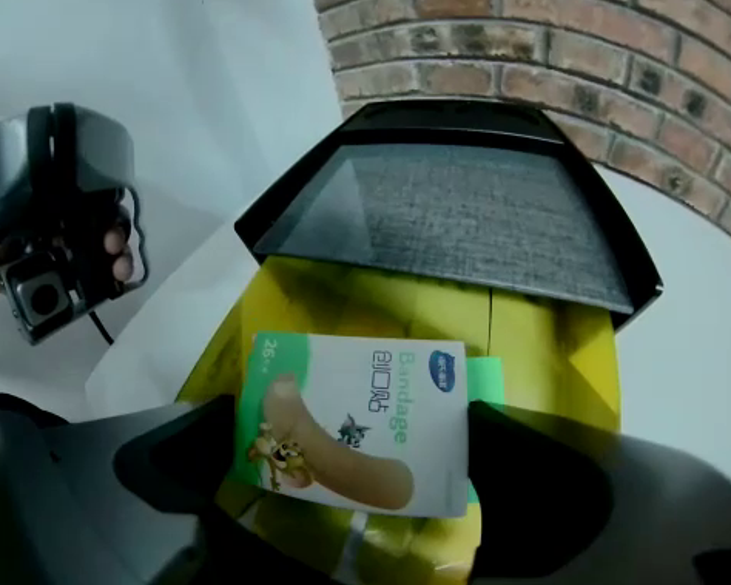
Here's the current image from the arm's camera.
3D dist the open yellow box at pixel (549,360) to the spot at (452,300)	2.8 inches
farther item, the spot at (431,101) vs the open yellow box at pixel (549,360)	the spot at (431,101)
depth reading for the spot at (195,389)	3.9 inches
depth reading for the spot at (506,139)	6.0 inches
